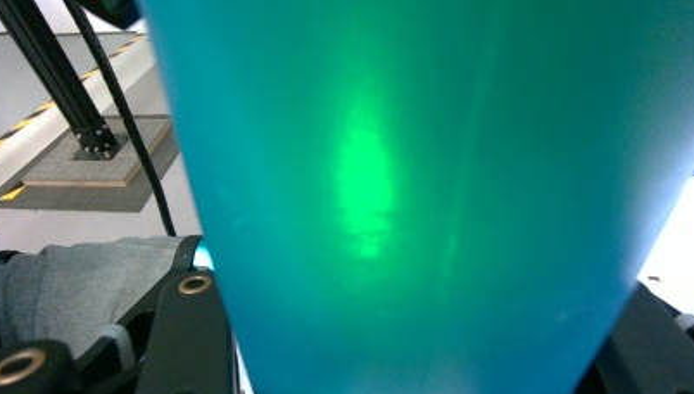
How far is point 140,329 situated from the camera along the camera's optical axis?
80mm

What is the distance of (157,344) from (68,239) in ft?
4.355

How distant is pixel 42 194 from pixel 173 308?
62.06 inches

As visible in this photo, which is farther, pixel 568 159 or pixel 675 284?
pixel 675 284

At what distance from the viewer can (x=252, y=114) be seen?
43 millimetres

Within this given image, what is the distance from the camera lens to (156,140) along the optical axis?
1.461 metres

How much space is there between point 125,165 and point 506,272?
153.7 centimetres

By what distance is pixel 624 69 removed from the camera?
39 mm

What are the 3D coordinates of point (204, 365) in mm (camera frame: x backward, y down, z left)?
(-61, 28, 23)

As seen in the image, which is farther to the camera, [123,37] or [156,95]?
[123,37]

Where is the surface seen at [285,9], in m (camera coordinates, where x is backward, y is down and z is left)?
(-0.037, -0.019, 0.006)

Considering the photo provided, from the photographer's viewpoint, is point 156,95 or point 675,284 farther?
point 156,95

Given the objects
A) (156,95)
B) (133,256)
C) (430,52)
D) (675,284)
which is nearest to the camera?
(430,52)

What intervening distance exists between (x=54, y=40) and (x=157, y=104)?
0.553 metres

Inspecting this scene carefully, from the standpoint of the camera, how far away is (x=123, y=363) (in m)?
0.075

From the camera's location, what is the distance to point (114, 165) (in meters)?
1.344

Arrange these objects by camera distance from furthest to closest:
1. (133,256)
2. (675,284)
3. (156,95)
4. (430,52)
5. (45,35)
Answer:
(156,95), (45,35), (133,256), (675,284), (430,52)

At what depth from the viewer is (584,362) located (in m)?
0.067

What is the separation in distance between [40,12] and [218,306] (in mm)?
1516

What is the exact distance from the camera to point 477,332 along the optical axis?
56mm

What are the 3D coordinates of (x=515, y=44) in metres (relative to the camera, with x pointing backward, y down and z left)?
(-0.037, -0.015, -0.017)

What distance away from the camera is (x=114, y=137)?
1.438 m

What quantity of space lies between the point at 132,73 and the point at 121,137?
704 mm
